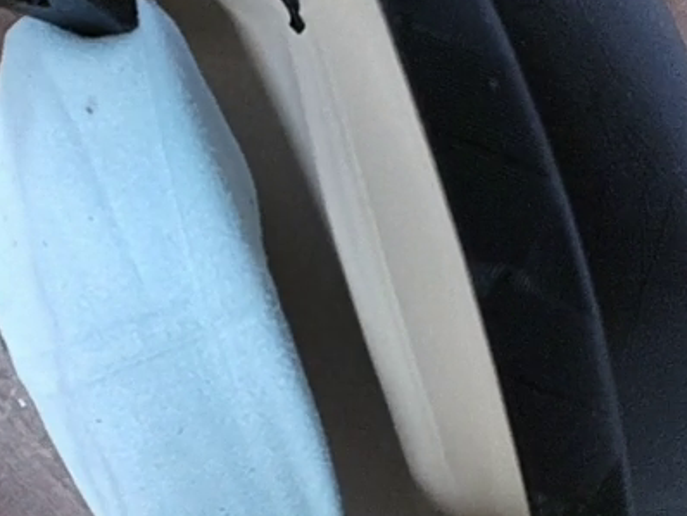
I'd like to know which is nearer the camera: the surface at [492, 207] or the surface at [149, 194].
A) the surface at [149, 194] B) the surface at [492, 207]
Answer:
B) the surface at [492, 207]
What's the distance from my viewpoint to the surface at [560, 45]?
A) 5.3 centimeters B) 10.2 centimeters
Answer:
B) 10.2 centimeters
how far away is the surface at [573, 104] from the camera in this shot
A) 10.2 centimeters B) 17.1 centimeters C) 28.6 centimeters D) 6.1 centimeters
Answer:
A) 10.2 centimeters
Please report the distance between the lens and the surface at [45, 118].
A) 43.2 centimeters B) 9.4 centimeters C) 20.1 centimeters D) 4.4 centimeters
Answer:
B) 9.4 centimeters
Can you estimate how far the surface at [492, 207] is from the surface at [45, 118]?
A) 16.5 centimeters B) 68.3 centimeters C) 33.6 centimeters D) 8.1 centimeters
Answer:
D) 8.1 centimeters
At what distance from the camera does the surface at [207, 273] appear?
A) 9.3 centimeters B) 14.2 centimeters
Answer:
A) 9.3 centimeters
what depth is the surface at [622, 95] at
A) 10.2 centimeters B) 44.9 centimeters C) 21.4 centimeters D) 94.0 centimeters
Answer:
A) 10.2 centimeters
Between the surface at [573, 104] and the surface at [207, 273], how far is it?
A) 15.9 centimeters B) 10.8 centimeters C) 7.3 centimeters
Answer:
C) 7.3 centimeters
